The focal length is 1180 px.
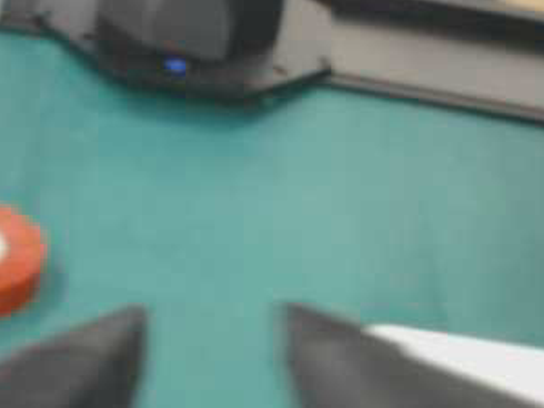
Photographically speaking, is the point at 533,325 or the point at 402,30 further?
the point at 402,30

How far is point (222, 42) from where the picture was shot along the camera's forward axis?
76.2 centimetres

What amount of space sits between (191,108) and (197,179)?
0.273ft

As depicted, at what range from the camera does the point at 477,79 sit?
34.36 inches

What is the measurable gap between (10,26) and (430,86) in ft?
0.959

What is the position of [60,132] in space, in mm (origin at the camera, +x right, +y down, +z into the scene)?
(-126, -43, 705)

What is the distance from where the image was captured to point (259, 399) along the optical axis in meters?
0.548

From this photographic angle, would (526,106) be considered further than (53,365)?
Yes

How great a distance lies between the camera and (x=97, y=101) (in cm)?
74.3

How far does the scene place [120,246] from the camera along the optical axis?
0.623 metres

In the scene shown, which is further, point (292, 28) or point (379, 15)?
point (379, 15)

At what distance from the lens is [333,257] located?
65.8 centimetres

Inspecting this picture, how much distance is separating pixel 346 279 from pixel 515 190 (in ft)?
0.574

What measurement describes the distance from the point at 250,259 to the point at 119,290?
0.081 metres

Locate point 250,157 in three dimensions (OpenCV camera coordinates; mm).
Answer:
(-13, -28, 728)

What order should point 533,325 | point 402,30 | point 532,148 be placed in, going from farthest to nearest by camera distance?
point 402,30 > point 532,148 > point 533,325

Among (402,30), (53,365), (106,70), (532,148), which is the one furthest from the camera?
(402,30)

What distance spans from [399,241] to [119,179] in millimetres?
165

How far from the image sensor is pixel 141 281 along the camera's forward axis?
60.3cm

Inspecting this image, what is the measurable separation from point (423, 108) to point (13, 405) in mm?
741

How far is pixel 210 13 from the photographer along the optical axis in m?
0.748

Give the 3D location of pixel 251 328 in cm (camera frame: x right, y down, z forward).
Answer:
(-1.0, 6.2, 59.0)

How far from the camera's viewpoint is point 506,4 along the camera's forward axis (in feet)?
3.191
